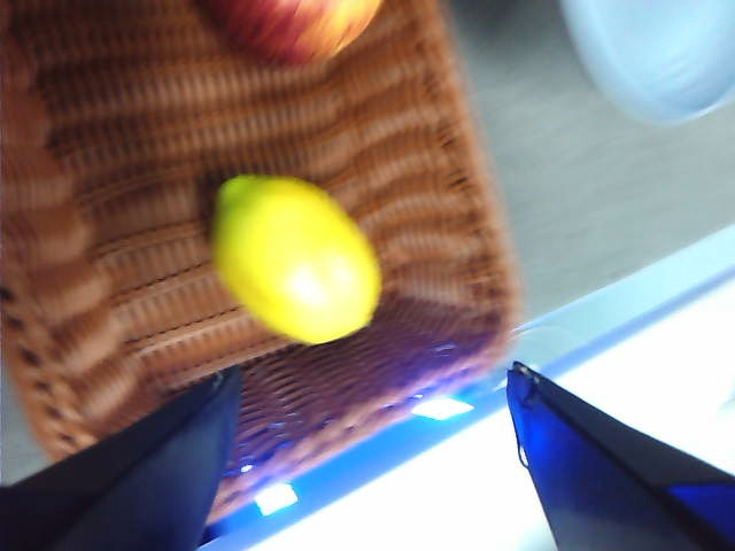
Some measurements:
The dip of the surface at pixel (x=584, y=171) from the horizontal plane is 0 degrees.
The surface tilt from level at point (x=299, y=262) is 9 degrees.
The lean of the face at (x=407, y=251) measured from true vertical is 28 degrees.
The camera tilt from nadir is 26 degrees.
